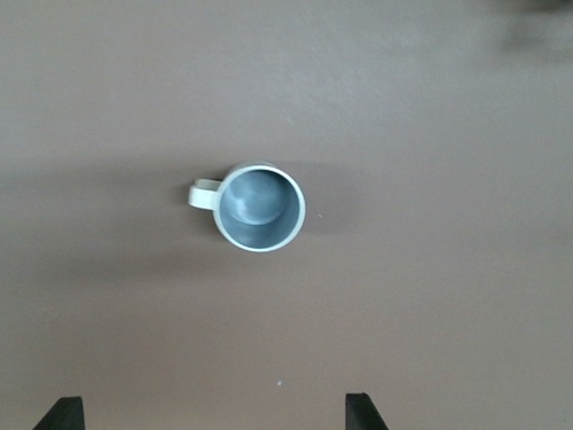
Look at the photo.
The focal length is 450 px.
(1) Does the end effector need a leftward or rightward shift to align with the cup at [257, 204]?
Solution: Right.
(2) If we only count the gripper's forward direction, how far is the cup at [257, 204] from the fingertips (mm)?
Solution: 346 mm.
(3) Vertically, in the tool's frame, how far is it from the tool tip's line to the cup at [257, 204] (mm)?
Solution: Up by 60 mm.
